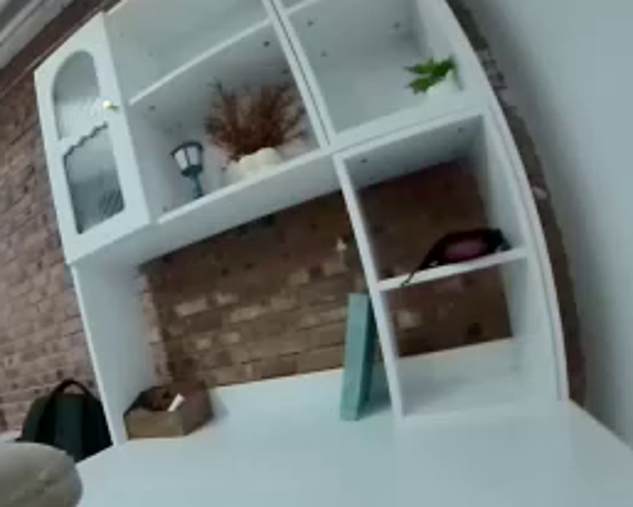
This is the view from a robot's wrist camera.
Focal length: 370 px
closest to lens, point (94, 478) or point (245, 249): Point (94, 478)
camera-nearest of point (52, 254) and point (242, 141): Point (242, 141)
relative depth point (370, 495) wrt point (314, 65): -55 cm
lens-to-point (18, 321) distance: 124 cm
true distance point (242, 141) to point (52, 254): 95 cm
